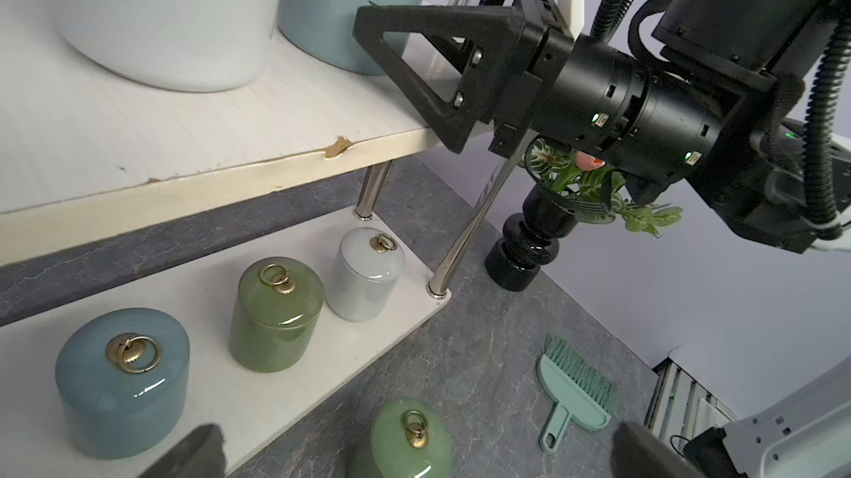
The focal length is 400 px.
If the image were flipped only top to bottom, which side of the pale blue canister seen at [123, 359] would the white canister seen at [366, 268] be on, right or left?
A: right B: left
A
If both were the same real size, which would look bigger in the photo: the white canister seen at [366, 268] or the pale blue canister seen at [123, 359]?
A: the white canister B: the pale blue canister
B
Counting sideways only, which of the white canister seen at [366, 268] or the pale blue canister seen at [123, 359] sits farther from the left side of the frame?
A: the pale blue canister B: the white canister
B
